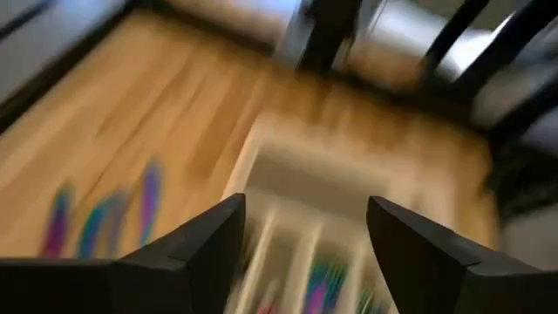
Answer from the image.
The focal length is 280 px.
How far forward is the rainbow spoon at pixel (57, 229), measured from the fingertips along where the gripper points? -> 18.4 centimetres
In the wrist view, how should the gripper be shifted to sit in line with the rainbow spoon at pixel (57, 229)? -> left by 27.6 centimetres, down by 13.5 centimetres
